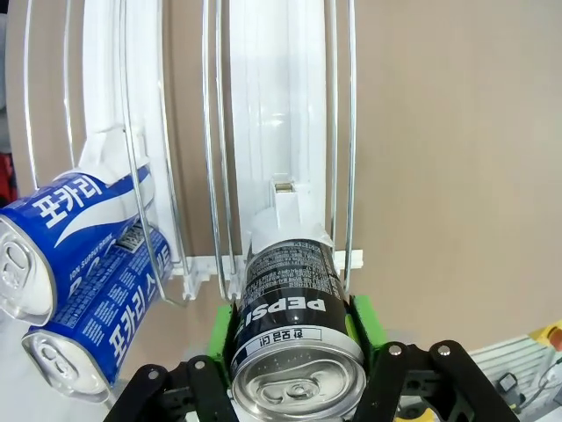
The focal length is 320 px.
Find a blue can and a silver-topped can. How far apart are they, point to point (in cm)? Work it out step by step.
Blue can: pixel (57, 232), depth ≈ 10.7 cm
Silver-topped can: pixel (297, 369), depth ≈ 10.7 cm
Difference in the image plane ≈ 11.0 cm
Depth difference = 10.7 − 10.7 = 0.0 cm
Total distance = √(difference in the image plane² + depth difference²) = √(11.0² + 0.0²) = 11.0 cm
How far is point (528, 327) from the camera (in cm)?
31.8
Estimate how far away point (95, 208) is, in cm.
13.7
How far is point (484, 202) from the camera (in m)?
0.249
